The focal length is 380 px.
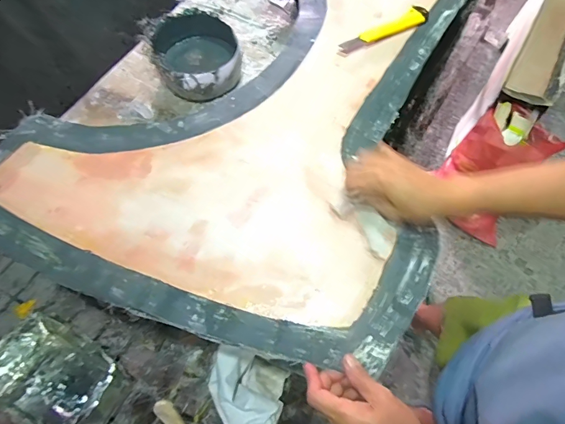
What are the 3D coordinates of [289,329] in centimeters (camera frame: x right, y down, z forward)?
(1.1, 13.5, 46.0)

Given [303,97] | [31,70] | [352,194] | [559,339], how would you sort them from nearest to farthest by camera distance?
1. [559,339]
2. [352,194]
3. [303,97]
4. [31,70]

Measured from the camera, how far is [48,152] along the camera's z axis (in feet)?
1.931

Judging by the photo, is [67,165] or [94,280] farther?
[67,165]

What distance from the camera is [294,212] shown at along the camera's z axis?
0.511 metres

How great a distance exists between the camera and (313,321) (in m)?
0.457

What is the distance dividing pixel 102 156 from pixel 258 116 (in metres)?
0.234

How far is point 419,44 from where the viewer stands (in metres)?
0.627

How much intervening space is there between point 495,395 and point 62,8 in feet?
5.063

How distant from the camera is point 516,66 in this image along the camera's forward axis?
118.5 centimetres

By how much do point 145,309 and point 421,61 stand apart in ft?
1.840

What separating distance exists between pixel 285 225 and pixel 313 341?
5.69 inches

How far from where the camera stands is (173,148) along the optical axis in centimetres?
56.7

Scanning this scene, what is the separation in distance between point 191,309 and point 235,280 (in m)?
0.060

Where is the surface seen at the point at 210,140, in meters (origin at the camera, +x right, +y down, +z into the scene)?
(-0.104, -0.107, 0.566)

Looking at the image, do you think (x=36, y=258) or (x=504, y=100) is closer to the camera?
(x=36, y=258)

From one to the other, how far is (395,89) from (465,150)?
0.757 m

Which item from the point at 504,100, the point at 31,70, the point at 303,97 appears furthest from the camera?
the point at 31,70

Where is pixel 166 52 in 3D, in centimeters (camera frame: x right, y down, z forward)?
(-24.7, -34.4, 81.9)

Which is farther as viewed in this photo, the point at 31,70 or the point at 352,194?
the point at 31,70

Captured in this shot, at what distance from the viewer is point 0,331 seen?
69.2 cm

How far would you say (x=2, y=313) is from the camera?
70.0cm

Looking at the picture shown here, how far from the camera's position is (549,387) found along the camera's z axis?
29.8 cm
